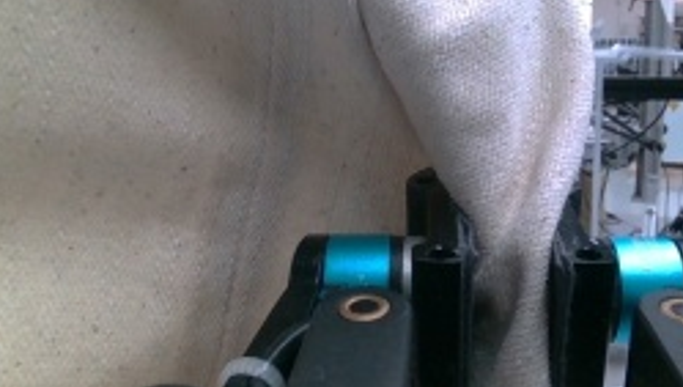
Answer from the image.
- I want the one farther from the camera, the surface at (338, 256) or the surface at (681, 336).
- The surface at (338, 256).
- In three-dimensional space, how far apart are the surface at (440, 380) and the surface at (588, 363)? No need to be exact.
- 2 centimetres.
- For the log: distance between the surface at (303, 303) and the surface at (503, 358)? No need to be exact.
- 3 centimetres.
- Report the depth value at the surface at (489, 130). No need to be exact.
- 9 centimetres.
